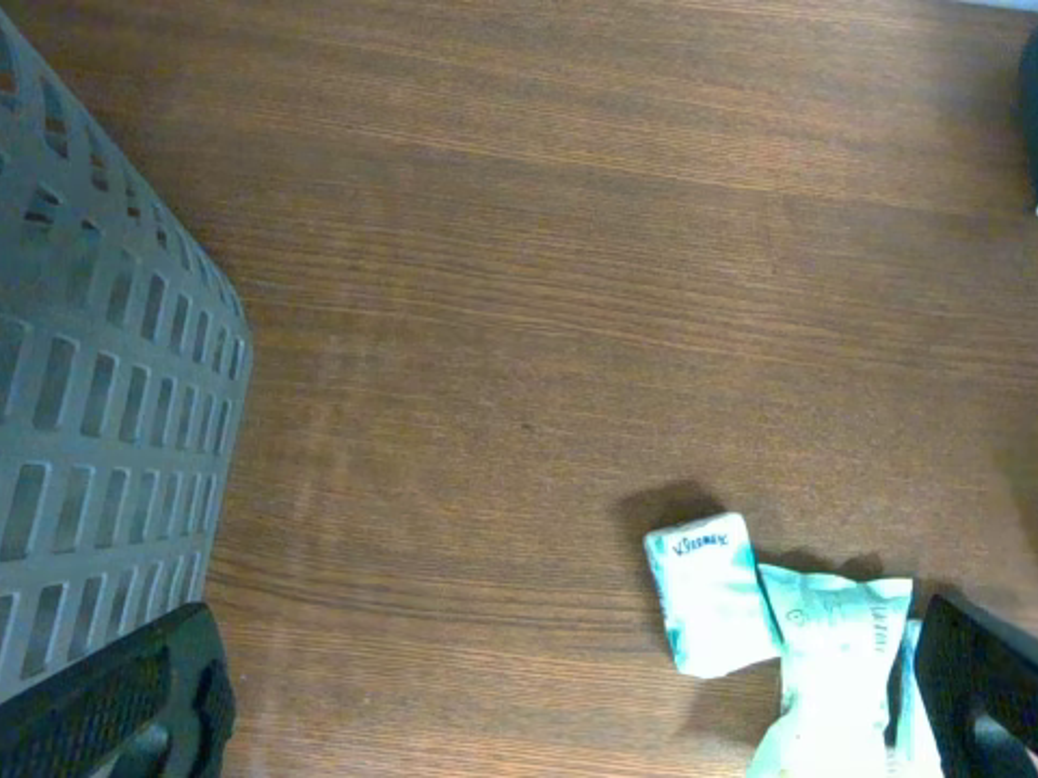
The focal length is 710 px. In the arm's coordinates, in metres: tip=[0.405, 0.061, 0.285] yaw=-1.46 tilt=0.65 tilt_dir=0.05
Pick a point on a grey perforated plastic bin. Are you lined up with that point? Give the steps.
Grey perforated plastic bin: at (65, 338)
Going straight down, the gripper lands at: (550, 555)
Gap right in the picture ≈ -0.151 m
Gap up in the picture ≈ 0.070 m
Picture right, in the arm's axes = (cos(yaw), sin(yaw)) = (cos(-1.46), sin(-1.46)) = (0.111, -0.994)
Picture up, in the arm's axes = (-sin(yaw), cos(yaw)) = (0.994, 0.111)
Move = gap right × picture right + gap up × picture up = -0.151 × (0.111, -0.994) + 0.070 × (0.994, 0.111) = (0.053, 0.158) m
Target = tip + move = (0.405, 0.061) + (0.053, 0.158) = (0.458, 0.219) m
Length of the move = √(0.053² + 0.158²) = 0.167 m
Lined up (within 0.02 m)? 0.167 ≥ 0.02, so no
